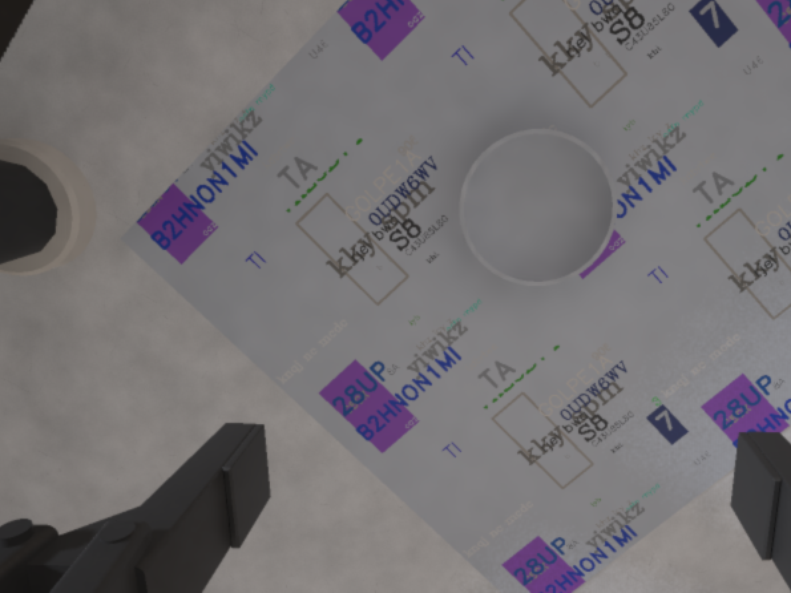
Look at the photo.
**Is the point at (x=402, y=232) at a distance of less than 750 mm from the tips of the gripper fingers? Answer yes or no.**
Yes.

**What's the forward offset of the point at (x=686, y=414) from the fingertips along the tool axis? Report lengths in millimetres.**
317 mm.

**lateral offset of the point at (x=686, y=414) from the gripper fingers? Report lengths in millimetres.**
Right: 137 mm.

